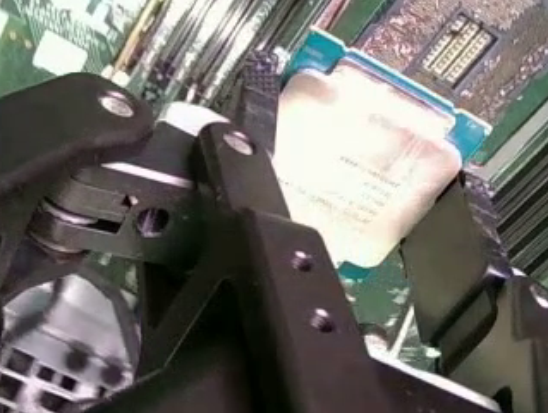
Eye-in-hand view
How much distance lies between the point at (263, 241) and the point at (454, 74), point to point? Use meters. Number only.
0.131

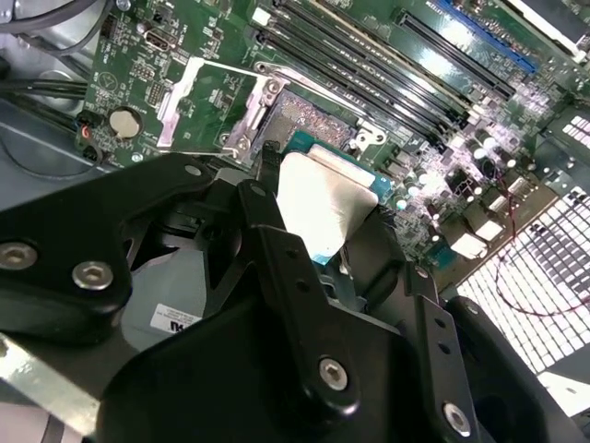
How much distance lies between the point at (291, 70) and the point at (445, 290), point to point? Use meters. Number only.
0.210

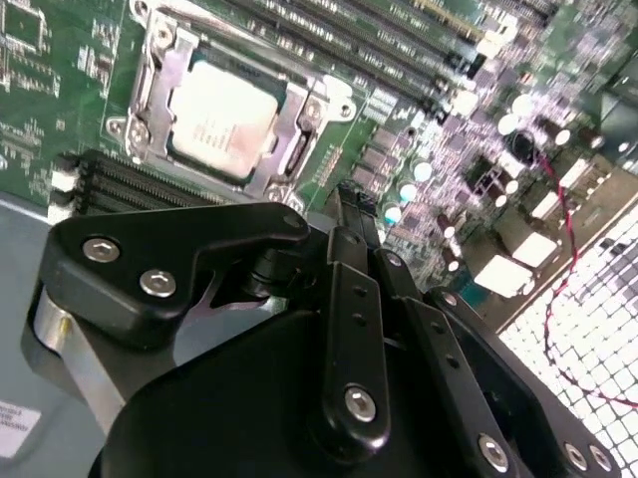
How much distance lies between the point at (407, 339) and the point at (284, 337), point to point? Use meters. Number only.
0.030

